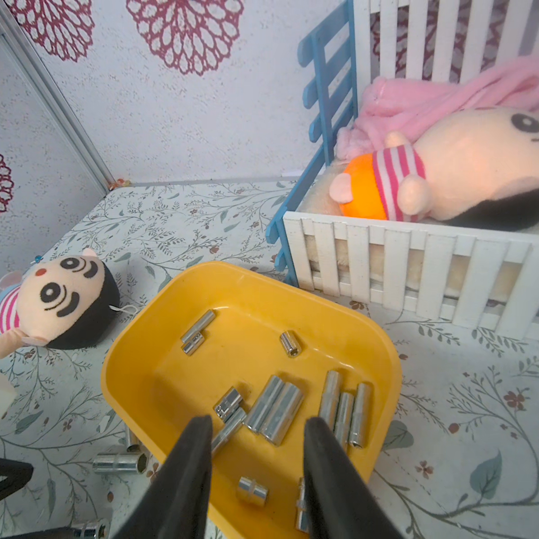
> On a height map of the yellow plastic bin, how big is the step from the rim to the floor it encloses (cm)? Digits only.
6
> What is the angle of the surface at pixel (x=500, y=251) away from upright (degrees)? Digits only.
1
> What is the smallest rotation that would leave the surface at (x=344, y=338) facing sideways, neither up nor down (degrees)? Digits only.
6
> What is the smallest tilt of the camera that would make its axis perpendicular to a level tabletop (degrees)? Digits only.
47
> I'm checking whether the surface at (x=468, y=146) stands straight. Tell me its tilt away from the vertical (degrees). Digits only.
51
